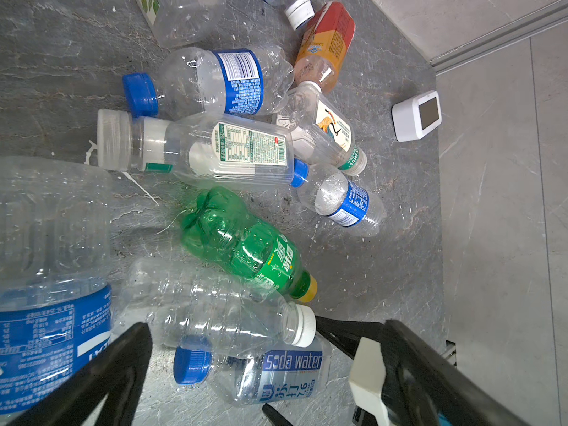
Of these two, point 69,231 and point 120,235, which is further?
point 120,235

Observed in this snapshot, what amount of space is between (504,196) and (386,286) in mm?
416

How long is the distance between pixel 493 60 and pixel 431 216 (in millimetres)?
412

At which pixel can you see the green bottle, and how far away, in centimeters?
(244, 247), 20.1 centimeters

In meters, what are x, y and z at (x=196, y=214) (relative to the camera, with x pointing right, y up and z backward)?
(-0.075, -0.001, -0.199)

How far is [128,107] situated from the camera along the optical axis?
193 mm

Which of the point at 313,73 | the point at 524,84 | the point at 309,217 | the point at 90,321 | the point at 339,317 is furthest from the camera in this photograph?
the point at 524,84

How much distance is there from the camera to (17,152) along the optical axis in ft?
0.491

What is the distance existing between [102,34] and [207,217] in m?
0.166

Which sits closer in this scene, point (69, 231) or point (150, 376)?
point (69, 231)

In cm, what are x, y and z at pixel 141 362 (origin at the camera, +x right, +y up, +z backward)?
(-5.4, -5.2, -8.8)

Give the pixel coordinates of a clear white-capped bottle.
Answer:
(207, 306)

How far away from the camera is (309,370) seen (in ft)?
0.812

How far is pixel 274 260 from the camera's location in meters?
0.215

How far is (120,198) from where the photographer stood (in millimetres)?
189

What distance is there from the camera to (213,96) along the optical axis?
7.48 inches

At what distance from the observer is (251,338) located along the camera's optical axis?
0.192 m

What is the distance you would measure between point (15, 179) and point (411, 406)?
0.198 metres

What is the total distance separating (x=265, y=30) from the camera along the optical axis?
292mm
